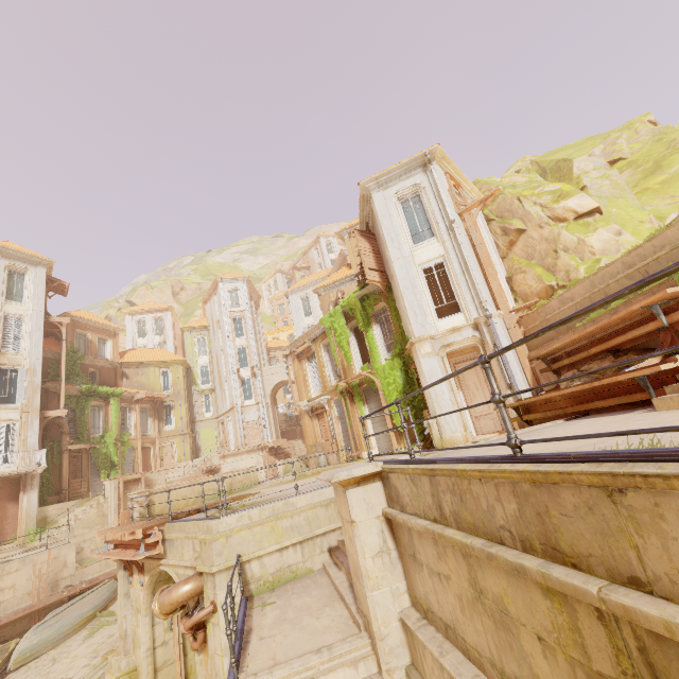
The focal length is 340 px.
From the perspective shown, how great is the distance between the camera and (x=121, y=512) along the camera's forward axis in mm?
13602

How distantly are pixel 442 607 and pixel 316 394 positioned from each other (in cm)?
2004

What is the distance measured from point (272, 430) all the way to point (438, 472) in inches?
1454

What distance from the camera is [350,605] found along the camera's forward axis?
6430mm

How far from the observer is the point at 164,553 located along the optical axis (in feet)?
34.9

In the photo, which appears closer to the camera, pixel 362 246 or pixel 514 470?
pixel 514 470

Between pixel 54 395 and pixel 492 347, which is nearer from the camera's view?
pixel 492 347

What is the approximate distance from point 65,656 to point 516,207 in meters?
29.2

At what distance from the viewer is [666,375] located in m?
6.07

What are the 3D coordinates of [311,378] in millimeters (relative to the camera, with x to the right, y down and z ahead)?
(-2043, 2814, 24672)

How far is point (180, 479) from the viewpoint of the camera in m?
29.6

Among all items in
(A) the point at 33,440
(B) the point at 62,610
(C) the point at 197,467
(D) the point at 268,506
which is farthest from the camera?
(C) the point at 197,467

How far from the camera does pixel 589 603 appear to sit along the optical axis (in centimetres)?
205

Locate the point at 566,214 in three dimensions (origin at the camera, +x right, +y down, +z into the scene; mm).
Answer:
(10863, -5978, 16281)

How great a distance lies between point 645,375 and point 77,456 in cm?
3539

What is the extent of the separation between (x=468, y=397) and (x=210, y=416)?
34.3 meters

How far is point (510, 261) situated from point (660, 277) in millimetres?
18940

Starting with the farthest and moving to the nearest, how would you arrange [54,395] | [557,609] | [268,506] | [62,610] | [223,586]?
[54,395], [62,610], [268,506], [223,586], [557,609]

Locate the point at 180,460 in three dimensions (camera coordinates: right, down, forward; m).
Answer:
(-16.67, 12.77, 35.69)

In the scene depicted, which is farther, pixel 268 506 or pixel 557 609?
pixel 268 506

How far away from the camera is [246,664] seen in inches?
218

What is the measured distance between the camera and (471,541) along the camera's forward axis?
3232 millimetres

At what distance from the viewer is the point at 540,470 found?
237cm
